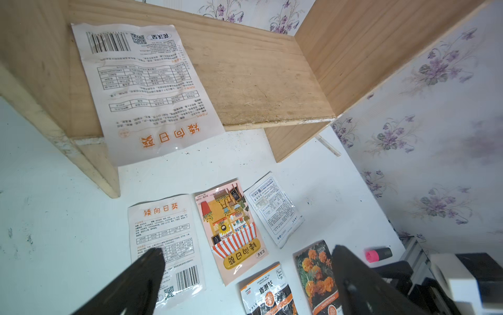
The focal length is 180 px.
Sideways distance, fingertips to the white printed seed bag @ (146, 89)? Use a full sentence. The lateral move that lines the hand up with the white printed seed bag is 113 millimeters to the left.
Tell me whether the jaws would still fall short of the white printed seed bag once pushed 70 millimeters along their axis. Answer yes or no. Yes.
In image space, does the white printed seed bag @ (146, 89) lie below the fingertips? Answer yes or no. No.
